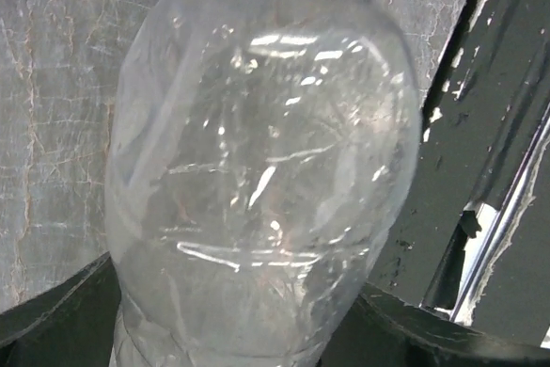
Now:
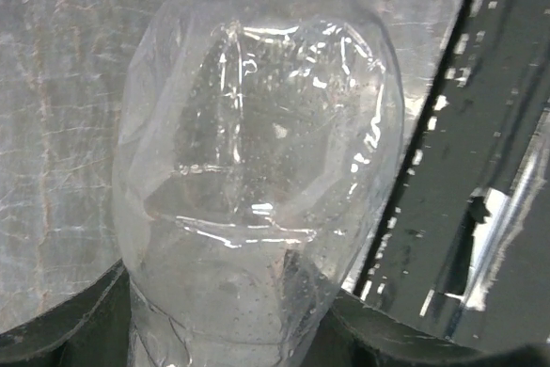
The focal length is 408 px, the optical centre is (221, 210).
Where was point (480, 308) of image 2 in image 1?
[468, 323]
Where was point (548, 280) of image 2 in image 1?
[536, 298]
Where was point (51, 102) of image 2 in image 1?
[40, 92]
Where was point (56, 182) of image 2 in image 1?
[41, 175]
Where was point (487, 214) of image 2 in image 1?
[478, 228]
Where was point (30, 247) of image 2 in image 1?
[8, 242]
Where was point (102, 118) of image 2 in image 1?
[93, 111]
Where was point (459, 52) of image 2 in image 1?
[456, 65]
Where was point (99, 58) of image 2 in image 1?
[93, 50]
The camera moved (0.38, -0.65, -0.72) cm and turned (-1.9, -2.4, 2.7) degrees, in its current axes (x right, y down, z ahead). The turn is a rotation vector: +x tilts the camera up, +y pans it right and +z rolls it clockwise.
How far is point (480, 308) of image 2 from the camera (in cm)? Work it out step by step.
In image 1: (468, 323)
Lens distortion: small
With the camera's turn undone = (468, 323) rotated by (1.9, 2.4, -2.7) degrees = (495, 299)
Shift in x = 495 - 480 = 15 px
Pixels from centre = 495 - 221 = 274 px
Depth = (focal length · move right - pixels from centre · move ahead) / shift = (408 · 0.38 - 274 · (-0.72)) / 15 = (155.04 - (-197.28)) / 15 = 352.32 / 15 = 23.5 cm
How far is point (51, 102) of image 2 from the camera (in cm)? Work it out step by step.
In image 1: (40, 92)
Lens distortion: small
With the camera's turn undone = (40, 92) rotated by (1.9, 2.4, -2.7) degrees = (53, 88)
Shift in y = 88 - 102 = -14 px
Pixels from centre = 88 - 210 = -122 px
Depth = (focal length · move down - pixels from centre · move ahead) / shift = (408 · (-0.65) - (-122) · (-0.72)) / (-14) = (-265.2 - 87.84) / (-14) = -353.04 / (-14) = 25.2 cm
